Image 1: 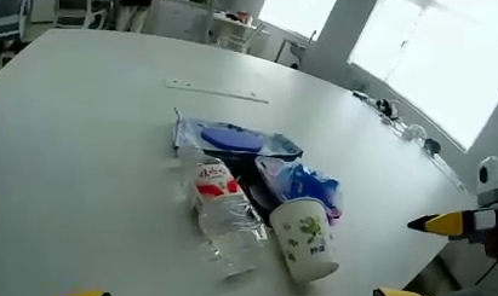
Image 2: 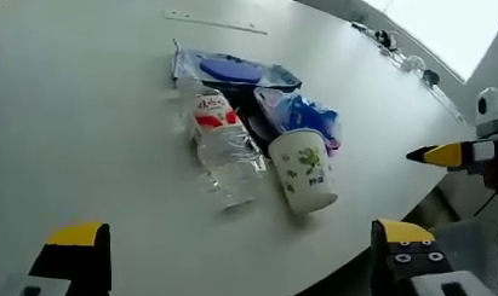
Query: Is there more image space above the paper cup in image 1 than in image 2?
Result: yes
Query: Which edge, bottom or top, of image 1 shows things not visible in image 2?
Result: top
